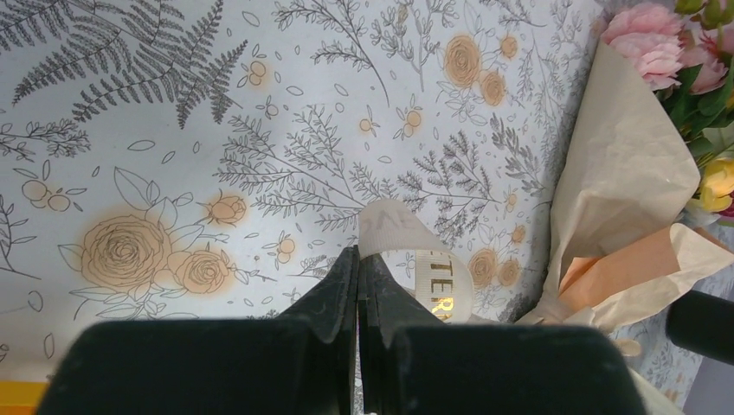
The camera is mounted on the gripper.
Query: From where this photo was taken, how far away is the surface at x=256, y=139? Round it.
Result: around 22 centimetres
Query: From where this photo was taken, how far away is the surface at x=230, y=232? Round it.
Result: around 22 centimetres
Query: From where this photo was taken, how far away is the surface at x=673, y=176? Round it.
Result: around 33 centimetres
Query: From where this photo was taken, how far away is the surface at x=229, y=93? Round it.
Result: around 21 centimetres
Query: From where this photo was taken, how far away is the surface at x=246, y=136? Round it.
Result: around 22 centimetres
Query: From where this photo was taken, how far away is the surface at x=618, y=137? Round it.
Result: around 33 centimetres
